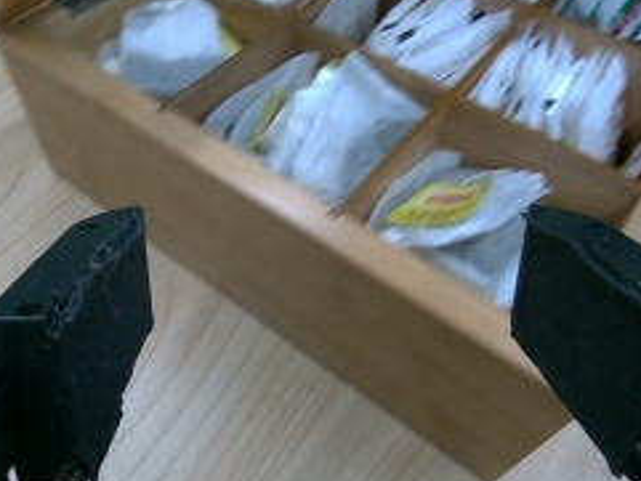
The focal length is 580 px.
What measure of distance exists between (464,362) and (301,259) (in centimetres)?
5.4

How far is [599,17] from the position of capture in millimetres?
234

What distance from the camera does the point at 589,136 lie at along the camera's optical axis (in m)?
0.207

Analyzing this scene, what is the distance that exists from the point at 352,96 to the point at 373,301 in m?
0.077

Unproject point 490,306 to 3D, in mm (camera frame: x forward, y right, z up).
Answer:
(149, 43, -17)

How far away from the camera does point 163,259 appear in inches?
9.46

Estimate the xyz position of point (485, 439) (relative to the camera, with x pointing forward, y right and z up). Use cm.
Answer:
(17.4, 5.0, -6.0)

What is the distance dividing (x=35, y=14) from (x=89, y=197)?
0.079m

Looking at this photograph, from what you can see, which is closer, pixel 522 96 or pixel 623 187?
pixel 623 187

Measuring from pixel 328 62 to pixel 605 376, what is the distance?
0.528 feet

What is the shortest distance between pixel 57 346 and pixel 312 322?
13.3 cm

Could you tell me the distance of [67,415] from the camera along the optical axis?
0.070 meters

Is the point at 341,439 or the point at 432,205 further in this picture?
the point at 341,439

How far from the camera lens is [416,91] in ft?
0.669

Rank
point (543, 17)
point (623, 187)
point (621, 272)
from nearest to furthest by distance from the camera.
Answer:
point (621, 272)
point (623, 187)
point (543, 17)

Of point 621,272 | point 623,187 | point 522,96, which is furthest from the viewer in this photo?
point 522,96

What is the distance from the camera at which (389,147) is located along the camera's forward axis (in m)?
0.203

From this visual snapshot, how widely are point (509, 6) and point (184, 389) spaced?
0.196 m

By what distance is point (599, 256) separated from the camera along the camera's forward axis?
0.084 m

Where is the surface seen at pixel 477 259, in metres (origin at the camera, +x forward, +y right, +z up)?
(0.169, 0.045, -0.006)

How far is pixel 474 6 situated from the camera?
240mm

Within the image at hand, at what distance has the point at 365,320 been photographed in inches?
6.77

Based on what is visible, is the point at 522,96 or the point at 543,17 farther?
the point at 543,17
